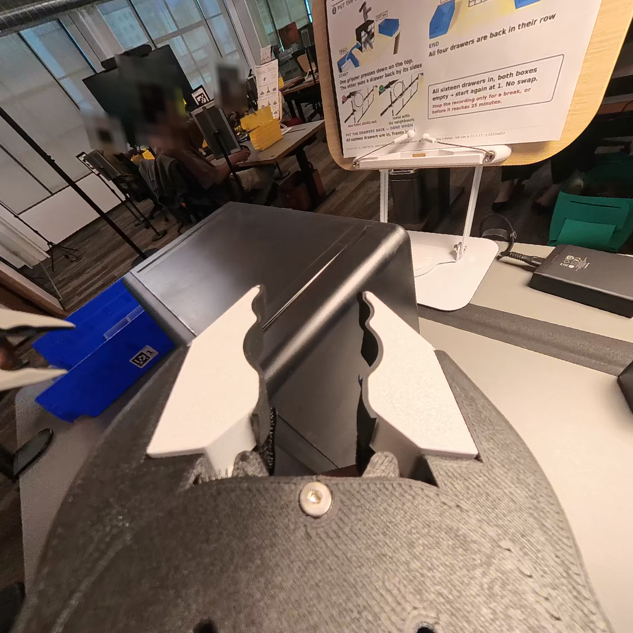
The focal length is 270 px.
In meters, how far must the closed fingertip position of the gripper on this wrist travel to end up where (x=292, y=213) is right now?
0.136

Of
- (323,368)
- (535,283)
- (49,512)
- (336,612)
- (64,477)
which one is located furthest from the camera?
(64,477)

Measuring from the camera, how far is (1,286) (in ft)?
6.573

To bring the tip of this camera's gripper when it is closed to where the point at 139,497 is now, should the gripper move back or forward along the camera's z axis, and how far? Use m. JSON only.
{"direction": "back", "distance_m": 0.100}

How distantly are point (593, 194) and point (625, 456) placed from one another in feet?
5.728

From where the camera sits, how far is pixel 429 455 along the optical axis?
62mm

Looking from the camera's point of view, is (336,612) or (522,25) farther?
(522,25)

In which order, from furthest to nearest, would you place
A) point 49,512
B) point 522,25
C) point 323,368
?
point 49,512, point 522,25, point 323,368

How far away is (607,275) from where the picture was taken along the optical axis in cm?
30.8

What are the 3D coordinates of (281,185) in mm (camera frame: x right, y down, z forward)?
(-363, -1368, 2773)

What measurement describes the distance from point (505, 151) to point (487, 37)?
0.351ft

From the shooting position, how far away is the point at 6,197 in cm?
488.4

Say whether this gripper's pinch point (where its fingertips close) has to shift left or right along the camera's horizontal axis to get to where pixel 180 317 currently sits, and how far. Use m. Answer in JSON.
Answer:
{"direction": "left", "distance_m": 0.101}

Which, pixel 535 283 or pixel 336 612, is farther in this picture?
pixel 535 283

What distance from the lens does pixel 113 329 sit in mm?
610

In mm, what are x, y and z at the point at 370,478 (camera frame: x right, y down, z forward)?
(11, 33, 54)

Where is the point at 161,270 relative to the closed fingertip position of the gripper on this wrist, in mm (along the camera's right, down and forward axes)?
(-153, -31, 113)

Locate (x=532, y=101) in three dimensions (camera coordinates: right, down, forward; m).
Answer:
(0.216, -0.215, 0.265)

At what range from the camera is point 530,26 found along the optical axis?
0.789 feet

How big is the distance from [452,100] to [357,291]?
0.306 metres

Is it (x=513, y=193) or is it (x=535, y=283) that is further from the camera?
(x=513, y=193)

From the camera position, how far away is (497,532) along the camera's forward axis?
0.048 m

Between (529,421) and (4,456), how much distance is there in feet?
2.769

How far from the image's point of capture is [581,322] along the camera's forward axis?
30.9 cm

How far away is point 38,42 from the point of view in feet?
15.384

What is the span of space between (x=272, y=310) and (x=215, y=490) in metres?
0.124

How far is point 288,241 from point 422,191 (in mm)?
2001
